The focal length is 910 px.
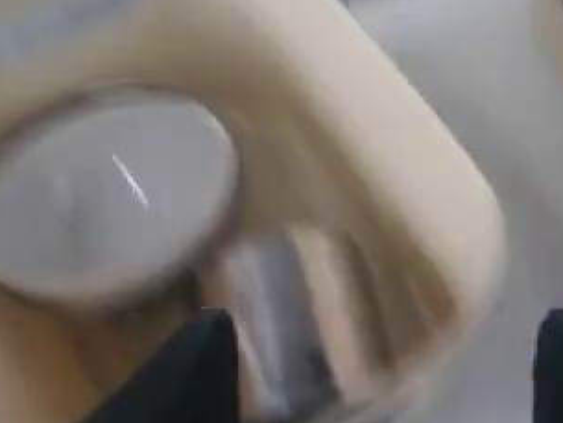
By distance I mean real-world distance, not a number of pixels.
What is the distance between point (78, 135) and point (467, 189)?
0.663 ft

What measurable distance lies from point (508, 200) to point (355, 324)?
0.447 feet

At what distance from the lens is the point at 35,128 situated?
1.394 ft

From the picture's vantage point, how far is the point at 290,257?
0.387 m

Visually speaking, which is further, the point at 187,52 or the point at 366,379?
the point at 187,52

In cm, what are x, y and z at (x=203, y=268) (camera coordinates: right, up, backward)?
(-3.3, -2.4, -40.2)

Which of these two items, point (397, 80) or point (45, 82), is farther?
point (45, 82)

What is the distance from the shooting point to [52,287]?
375mm

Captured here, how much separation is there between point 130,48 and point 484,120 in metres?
0.192

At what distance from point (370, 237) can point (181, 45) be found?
0.450 ft

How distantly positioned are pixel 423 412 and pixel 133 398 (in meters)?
0.334

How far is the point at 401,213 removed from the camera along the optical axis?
37.3 cm

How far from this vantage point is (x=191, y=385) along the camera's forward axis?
0.352 feet

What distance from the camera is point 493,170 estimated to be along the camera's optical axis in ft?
1.553

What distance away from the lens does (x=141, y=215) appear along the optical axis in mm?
401

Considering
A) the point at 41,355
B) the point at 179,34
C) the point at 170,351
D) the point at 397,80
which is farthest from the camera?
the point at 179,34

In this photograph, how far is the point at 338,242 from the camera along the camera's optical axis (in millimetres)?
402

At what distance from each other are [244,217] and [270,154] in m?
0.038

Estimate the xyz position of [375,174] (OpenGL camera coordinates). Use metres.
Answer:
(0.040, 0.015, -0.382)

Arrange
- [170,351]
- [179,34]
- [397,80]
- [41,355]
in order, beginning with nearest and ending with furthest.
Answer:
[170,351] → [397,80] → [41,355] → [179,34]

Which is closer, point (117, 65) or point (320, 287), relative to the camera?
point (320, 287)

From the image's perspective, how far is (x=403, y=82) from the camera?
311 mm

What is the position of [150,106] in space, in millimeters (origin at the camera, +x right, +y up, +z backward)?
(-61, 50, -432)
